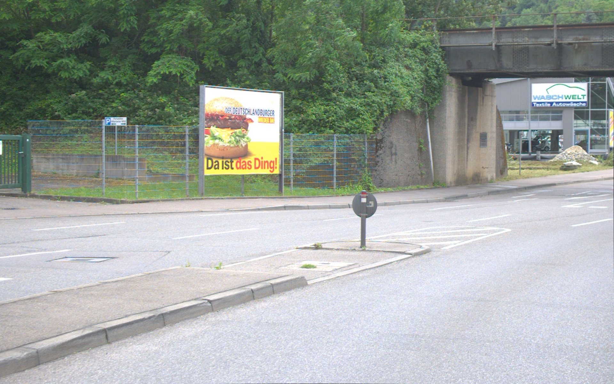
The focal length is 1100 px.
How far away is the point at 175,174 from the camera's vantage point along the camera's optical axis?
122 ft

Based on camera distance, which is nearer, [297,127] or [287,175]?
[287,175]

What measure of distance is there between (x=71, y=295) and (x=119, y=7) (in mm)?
32556

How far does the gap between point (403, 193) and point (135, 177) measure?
942 cm

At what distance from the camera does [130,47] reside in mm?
44152

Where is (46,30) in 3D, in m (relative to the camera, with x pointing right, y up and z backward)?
(-10.78, 6.52, -45.69)

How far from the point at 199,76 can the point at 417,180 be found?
30.0 feet

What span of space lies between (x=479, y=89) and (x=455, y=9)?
323 inches

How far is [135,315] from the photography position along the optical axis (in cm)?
974

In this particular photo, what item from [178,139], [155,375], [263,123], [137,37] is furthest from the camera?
[137,37]

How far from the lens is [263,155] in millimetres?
33985

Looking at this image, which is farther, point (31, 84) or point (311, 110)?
point (31, 84)

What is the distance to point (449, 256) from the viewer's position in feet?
56.2

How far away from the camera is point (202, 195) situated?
3204 cm

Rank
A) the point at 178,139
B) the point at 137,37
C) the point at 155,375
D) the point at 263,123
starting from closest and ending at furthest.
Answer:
the point at 155,375
the point at 263,123
the point at 178,139
the point at 137,37

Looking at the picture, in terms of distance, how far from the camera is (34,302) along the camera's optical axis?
34.1 feet

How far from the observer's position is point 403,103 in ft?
133

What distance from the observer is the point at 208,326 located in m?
10.2

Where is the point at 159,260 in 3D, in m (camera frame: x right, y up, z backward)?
(-2.13, -1.06, -15.97)

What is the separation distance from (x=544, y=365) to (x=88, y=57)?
38.0 metres

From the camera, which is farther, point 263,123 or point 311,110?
point 311,110

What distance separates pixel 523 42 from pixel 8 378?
36.8 metres

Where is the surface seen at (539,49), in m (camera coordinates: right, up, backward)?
(9.04, 5.34, -42.37)
